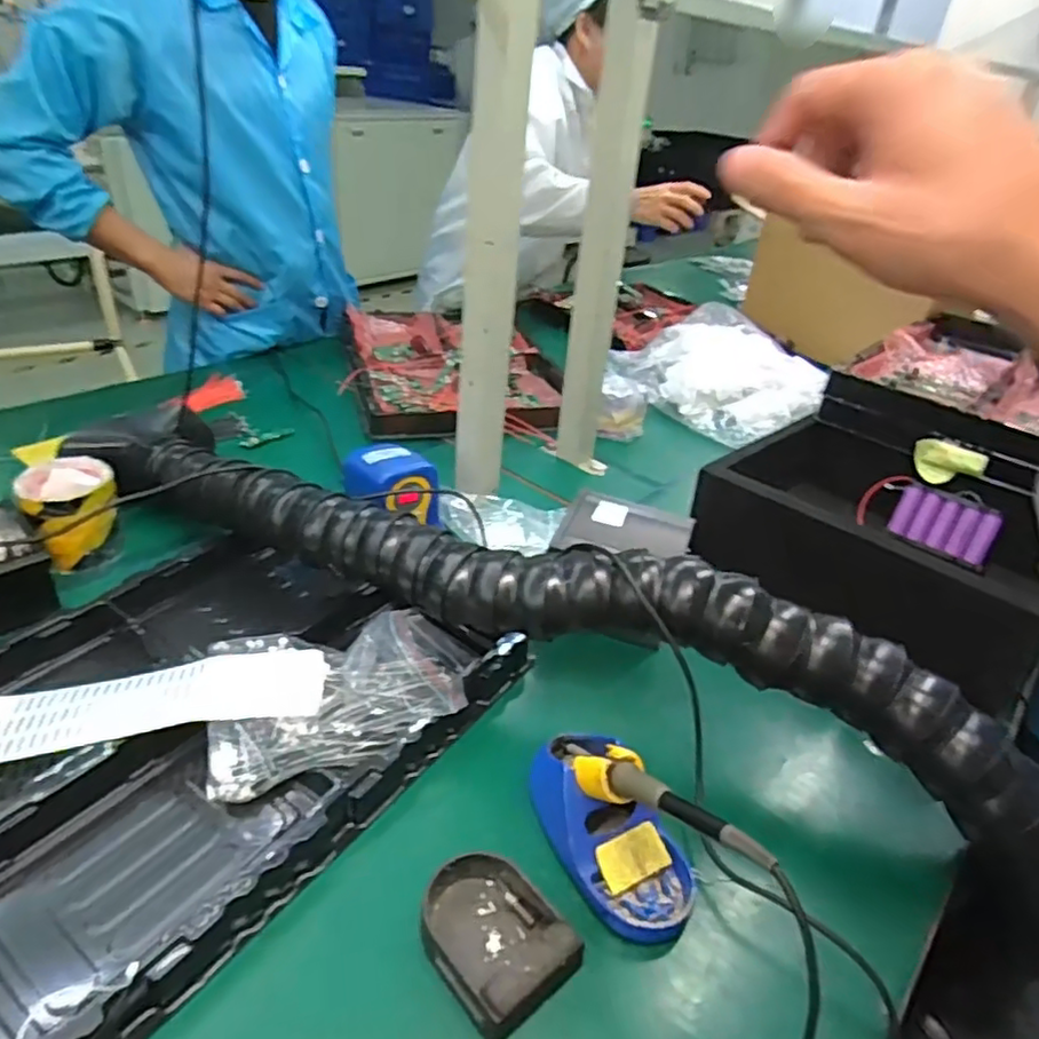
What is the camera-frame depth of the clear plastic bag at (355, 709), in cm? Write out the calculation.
Edge pixels: (207, 725), (468, 675)
True size parallel to the image plane ≈ 22.9 cm
Apparent size = sqrt((468 - 207)^2 + (725 - 675)^2) = 266 px
Focal length ≈ 710 px
Distance = focal length * true size / apparent size = 710 * 22.9 / 266 = 61.1 cm
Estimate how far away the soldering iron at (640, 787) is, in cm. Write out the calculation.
Edge pixels: (573, 772), (775, 857)
True size parallel to the image plane ≈ 14.5 cm
Apparent size = sqrt((775 - 573)^2 + (857 - 772)^2) = 219 px
Distance = focal length * true size / apparent size = 710 * 14.5 / 219 = 47.0 cm
